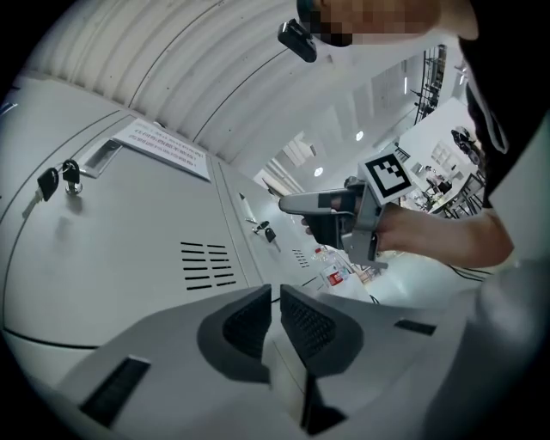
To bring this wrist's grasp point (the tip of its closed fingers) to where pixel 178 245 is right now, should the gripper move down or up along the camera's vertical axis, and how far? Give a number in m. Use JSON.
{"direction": "up", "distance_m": 0.023}

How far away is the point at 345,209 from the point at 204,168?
322 mm

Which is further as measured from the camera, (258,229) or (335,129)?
(335,129)

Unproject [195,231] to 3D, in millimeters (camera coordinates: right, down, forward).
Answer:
(-109, 17, 162)

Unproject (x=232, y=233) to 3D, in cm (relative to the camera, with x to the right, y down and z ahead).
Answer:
(-7.5, 2.5, 22.2)

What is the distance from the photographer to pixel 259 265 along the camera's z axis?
21.8 cm

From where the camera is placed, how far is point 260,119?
1246mm

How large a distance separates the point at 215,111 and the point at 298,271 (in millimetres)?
1512

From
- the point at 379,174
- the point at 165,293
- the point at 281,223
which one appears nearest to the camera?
the point at 165,293

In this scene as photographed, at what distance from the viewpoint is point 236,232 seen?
23.2cm

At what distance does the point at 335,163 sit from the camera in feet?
18.220

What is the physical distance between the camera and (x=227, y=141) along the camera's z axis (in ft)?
4.232

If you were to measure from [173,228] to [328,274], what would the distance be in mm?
613

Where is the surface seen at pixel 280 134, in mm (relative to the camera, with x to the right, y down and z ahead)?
(64, -916, 1259)

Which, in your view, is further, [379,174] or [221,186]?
[221,186]

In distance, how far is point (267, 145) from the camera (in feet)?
4.272

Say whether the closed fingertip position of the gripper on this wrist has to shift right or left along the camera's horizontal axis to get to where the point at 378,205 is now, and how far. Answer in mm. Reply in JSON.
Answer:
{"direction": "right", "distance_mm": 117}

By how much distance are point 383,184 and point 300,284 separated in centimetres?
25.0

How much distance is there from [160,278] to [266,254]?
7.49 inches

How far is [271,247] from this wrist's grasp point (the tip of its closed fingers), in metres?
0.186

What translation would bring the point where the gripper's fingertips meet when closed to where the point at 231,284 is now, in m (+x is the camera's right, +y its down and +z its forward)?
(-0.063, 0.030, 0.042)

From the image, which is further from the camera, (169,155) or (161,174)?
(169,155)

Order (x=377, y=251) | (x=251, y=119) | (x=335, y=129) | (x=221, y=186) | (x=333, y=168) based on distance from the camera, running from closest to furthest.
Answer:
(x=377, y=251)
(x=221, y=186)
(x=251, y=119)
(x=335, y=129)
(x=333, y=168)

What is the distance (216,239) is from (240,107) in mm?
1488

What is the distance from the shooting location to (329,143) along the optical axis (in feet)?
15.217

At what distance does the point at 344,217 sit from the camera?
0.635 feet

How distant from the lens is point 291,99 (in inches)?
43.72
